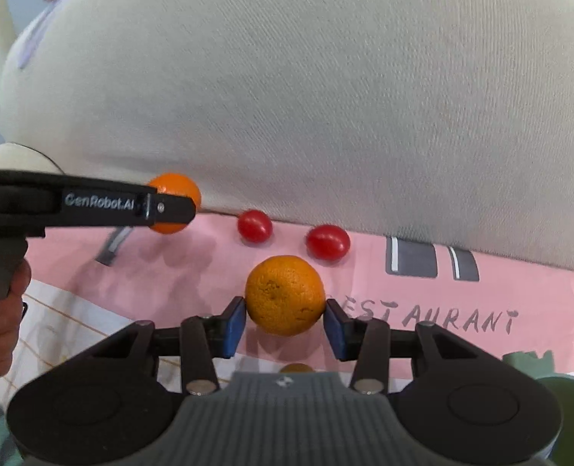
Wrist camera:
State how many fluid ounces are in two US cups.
Two US cups hold 16 US fluid ounces.
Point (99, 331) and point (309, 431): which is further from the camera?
point (99, 331)
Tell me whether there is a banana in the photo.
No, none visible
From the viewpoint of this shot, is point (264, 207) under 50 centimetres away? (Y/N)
Y
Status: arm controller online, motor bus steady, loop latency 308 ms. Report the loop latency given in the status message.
The loop latency is 308 ms.
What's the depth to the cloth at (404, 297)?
around 19.1 centimetres
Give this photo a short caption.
Gripper around an orange fruit
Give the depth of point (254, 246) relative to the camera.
around 23.2 centimetres
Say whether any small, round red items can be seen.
Yes, two small, shiny red items are on the pink surface.
